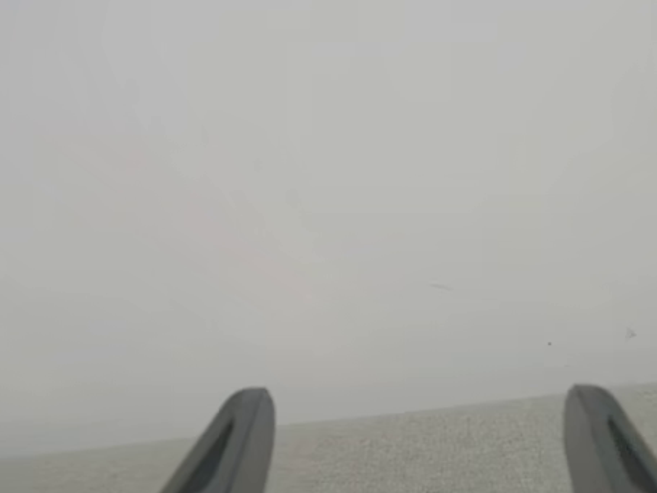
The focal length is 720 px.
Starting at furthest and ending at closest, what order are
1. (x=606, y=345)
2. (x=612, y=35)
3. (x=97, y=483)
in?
(x=606, y=345) > (x=612, y=35) > (x=97, y=483)

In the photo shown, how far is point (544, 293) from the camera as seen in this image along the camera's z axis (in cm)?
55.3

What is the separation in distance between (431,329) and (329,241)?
10.9 cm

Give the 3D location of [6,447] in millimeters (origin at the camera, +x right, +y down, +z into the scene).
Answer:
(-281, 178, 656)

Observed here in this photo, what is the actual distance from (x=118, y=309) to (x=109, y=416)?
0.105 metres

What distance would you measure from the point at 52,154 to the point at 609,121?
40.6cm

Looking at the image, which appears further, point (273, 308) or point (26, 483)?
point (273, 308)

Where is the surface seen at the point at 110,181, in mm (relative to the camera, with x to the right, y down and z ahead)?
(-160, -47, 561)

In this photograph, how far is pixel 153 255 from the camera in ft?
1.900

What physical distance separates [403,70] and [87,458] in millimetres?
330

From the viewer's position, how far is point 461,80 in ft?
1.659

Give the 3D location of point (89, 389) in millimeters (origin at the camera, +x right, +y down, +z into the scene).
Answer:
(-200, 122, 629)

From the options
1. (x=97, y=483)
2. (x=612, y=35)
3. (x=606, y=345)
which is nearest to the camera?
(x=97, y=483)

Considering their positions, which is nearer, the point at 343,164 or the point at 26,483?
the point at 26,483

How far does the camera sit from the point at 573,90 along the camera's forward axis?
1.635 ft

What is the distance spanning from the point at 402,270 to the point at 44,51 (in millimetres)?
299

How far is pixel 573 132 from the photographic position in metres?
0.508

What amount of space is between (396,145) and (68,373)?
13.23 inches

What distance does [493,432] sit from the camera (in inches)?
15.42

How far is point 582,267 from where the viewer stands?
54.3cm

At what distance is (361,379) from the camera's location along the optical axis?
1.963ft

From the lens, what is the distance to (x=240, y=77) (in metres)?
0.523
